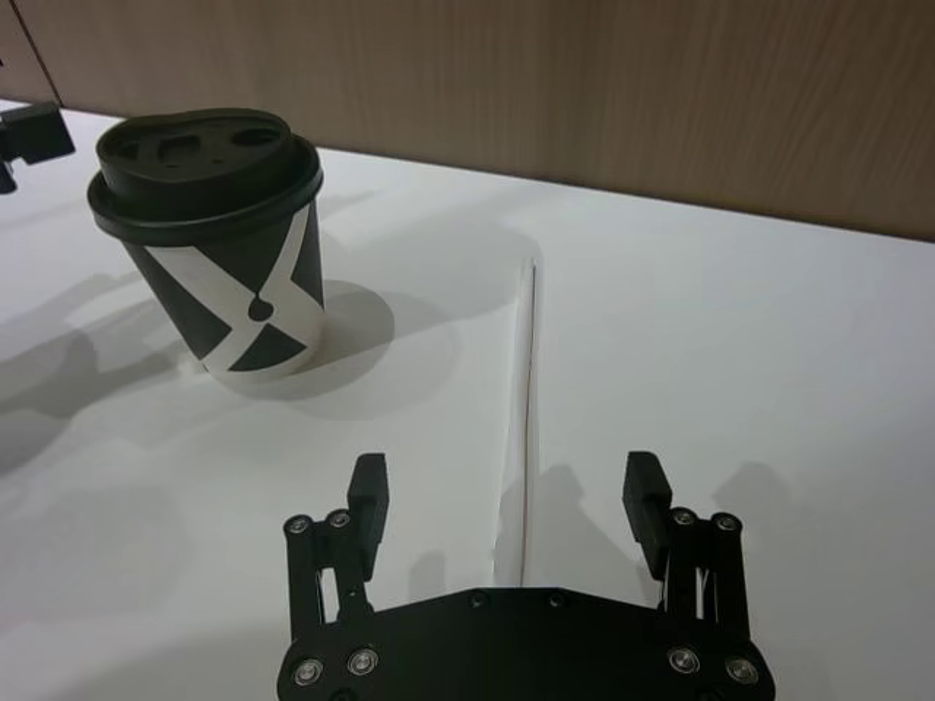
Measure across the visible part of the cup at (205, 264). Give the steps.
Actual size ≈ 11.3 cm
Edge pixels: (205, 111), (205, 368)
Size in the image = 368 - 111 = 257 px
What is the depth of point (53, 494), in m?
0.232
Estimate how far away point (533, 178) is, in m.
0.429
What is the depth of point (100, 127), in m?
0.518
